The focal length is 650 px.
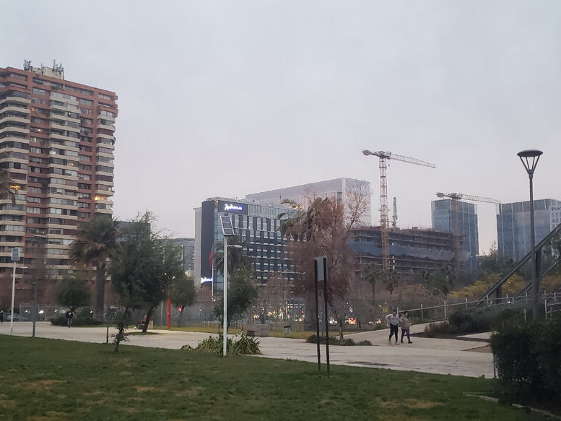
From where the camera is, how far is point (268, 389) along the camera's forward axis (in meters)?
11.6

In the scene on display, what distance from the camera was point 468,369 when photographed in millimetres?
16851

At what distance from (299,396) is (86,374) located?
4.91 m

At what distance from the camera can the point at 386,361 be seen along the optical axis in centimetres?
1910

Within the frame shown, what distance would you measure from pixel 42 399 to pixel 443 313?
3827 cm

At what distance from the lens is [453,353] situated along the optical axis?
2345 centimetres

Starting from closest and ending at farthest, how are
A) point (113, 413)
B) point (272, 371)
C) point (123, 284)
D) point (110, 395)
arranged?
point (113, 413) → point (110, 395) → point (272, 371) → point (123, 284)

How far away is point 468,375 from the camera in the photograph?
49.0 feet

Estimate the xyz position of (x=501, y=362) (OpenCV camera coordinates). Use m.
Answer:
(3.58, 2.47, 10.89)

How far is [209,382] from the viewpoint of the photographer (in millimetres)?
12483

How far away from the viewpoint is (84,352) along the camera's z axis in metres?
19.2

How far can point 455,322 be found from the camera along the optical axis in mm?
32027

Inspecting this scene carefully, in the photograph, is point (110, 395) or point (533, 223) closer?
point (110, 395)

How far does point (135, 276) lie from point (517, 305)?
21714 mm

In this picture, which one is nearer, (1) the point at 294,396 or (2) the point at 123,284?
(1) the point at 294,396

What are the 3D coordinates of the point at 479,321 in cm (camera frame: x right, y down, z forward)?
(914, 515, 3090)

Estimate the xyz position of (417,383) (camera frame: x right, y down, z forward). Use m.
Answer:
(2.63, 3.34, 12.78)

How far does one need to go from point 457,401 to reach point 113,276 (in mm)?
32942

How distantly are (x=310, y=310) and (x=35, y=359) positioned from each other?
1145 inches

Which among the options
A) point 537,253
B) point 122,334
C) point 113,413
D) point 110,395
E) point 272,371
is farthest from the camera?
point 537,253

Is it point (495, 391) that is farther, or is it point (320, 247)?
point (320, 247)

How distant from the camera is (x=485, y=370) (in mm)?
16709

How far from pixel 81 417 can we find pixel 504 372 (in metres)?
6.67
